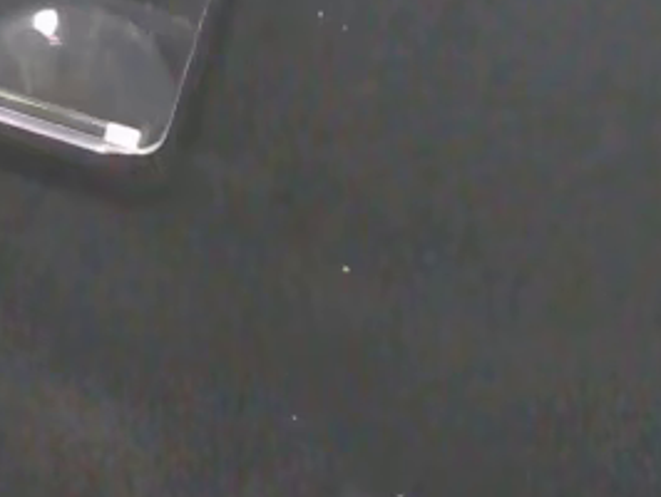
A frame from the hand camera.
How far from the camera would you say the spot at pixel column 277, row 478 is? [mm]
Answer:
The camera is 303 millimeters from the spot at pixel column 277, row 478.
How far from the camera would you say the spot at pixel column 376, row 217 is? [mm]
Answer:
The camera is 314 millimeters from the spot at pixel column 376, row 217.
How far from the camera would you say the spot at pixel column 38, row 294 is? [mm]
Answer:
The camera is 301 millimeters from the spot at pixel column 38, row 294.
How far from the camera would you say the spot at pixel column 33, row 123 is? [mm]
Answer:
The camera is 305 millimeters from the spot at pixel column 33, row 123.
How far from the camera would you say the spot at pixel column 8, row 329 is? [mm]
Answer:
The camera is 299 millimeters from the spot at pixel column 8, row 329.
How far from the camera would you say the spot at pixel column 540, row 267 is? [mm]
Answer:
The camera is 318 millimeters from the spot at pixel column 540, row 267.
